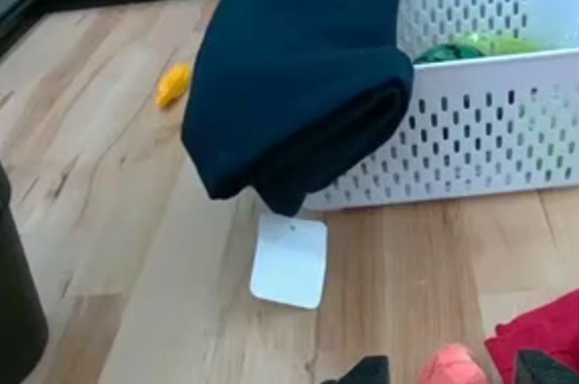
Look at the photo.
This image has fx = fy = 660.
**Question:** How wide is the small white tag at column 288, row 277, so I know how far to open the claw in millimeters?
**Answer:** 34 mm.

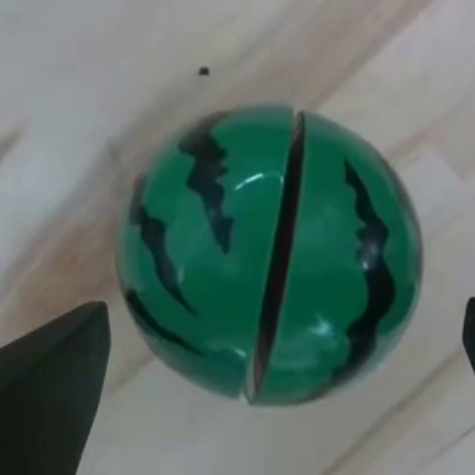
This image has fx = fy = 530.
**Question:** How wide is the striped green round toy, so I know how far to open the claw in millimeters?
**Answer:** 56 mm.

